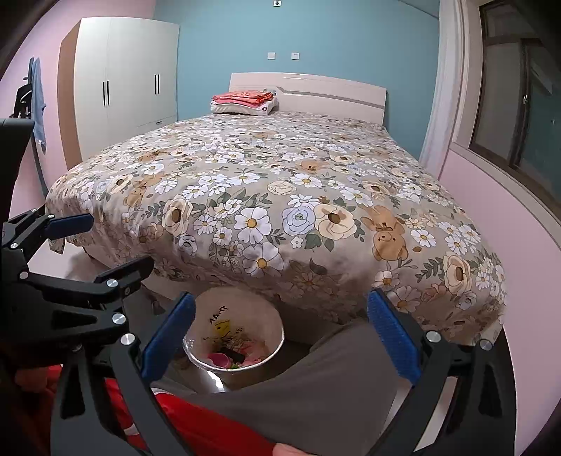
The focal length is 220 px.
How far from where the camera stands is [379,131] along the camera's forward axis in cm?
171.2

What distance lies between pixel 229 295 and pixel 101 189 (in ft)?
1.660

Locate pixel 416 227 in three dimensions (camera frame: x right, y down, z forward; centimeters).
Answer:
(29.1, -1.3, 40.4)

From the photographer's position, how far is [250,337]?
666 millimetres

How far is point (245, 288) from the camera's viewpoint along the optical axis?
51.0 centimetres

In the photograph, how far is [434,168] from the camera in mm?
1615

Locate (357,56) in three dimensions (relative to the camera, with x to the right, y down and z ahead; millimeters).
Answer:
(781, -1877, 1596)

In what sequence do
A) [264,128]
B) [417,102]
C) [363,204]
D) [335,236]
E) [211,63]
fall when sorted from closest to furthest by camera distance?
1. [335,236]
2. [363,204]
3. [264,128]
4. [417,102]
5. [211,63]

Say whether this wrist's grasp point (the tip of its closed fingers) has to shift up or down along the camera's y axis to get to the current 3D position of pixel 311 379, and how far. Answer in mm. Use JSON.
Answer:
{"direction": "down", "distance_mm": 152}

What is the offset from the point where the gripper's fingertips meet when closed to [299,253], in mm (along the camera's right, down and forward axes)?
(26, -3, 239)

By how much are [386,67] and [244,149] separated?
206.8 cm

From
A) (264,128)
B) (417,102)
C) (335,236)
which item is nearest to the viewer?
(335,236)

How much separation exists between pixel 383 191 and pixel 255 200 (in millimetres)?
366

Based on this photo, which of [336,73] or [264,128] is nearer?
[264,128]

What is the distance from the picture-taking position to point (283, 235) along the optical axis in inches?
15.01

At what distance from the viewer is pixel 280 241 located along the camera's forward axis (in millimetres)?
379

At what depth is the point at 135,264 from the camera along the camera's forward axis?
0.382 feet

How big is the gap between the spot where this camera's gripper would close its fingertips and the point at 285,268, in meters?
0.248

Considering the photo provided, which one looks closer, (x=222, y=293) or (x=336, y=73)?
(x=222, y=293)

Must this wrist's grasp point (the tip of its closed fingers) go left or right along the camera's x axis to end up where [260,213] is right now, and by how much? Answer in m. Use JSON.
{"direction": "left", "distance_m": 0.045}

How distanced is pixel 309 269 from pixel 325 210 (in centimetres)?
12.0

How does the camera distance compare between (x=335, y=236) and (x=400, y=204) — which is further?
(x=400, y=204)

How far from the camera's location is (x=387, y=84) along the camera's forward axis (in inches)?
66.07

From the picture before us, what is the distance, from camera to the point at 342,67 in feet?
5.653

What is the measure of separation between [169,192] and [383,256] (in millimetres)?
477

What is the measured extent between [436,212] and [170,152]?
2.992ft

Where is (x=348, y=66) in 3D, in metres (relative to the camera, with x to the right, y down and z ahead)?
(0.692, -1.777, 1.699)
